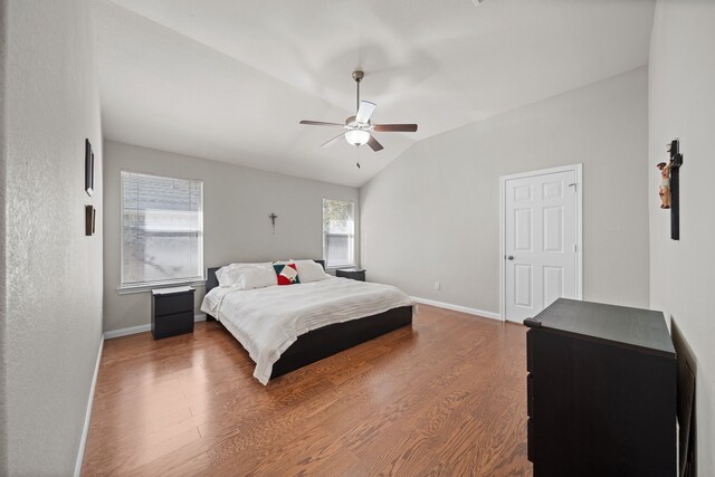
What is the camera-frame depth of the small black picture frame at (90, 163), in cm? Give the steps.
Edge pixels: (89, 139), (88, 195)
Real span across the line of sight: about 34.9 cm
Span in pixels = sqrt((89 - 88)^2 + (195 - 139)^2) = 56 px
Focal length: about 280 px
Distance from the camera = focal length * real span / span in pixels = 280 * 34.9 / 56 = 174.5 cm
